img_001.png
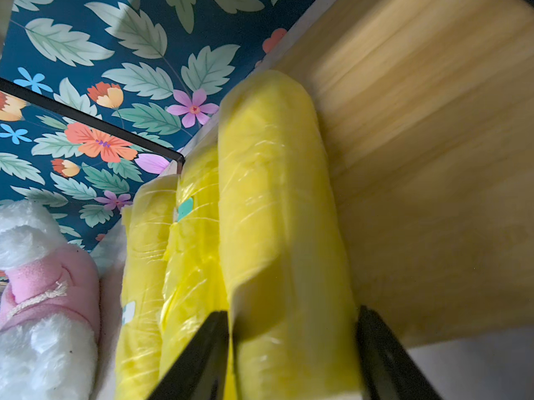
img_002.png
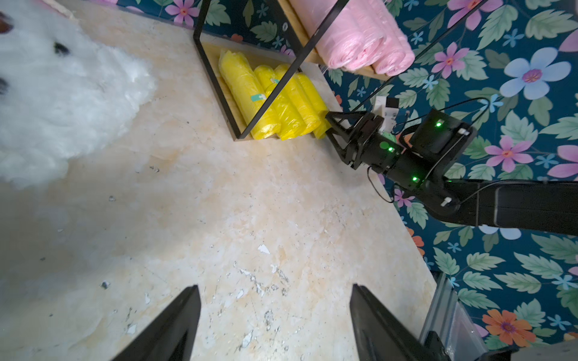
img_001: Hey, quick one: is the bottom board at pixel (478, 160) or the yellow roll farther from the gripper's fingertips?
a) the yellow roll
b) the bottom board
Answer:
b
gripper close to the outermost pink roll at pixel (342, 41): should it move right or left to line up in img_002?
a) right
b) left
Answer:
a
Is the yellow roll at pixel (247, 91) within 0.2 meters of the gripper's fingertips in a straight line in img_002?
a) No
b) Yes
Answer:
a
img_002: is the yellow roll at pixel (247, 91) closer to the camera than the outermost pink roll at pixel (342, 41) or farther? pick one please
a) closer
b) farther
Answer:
b
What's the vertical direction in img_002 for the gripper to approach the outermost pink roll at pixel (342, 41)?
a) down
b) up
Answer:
b
